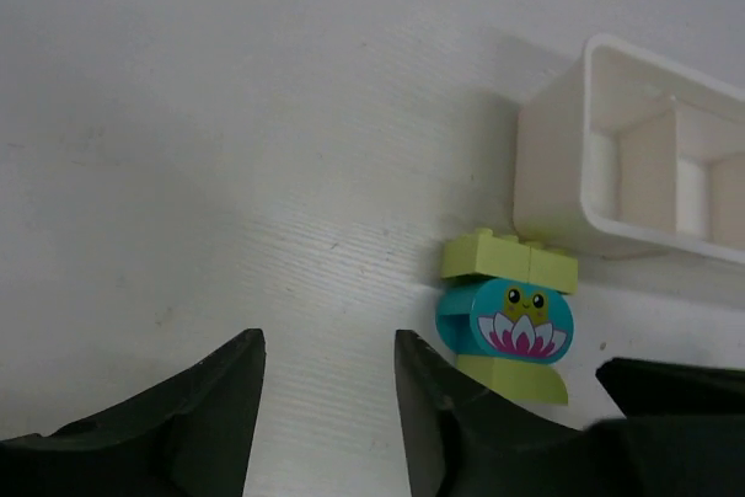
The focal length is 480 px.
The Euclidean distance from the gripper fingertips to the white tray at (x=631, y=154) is two hundred fifty-one millimetres.
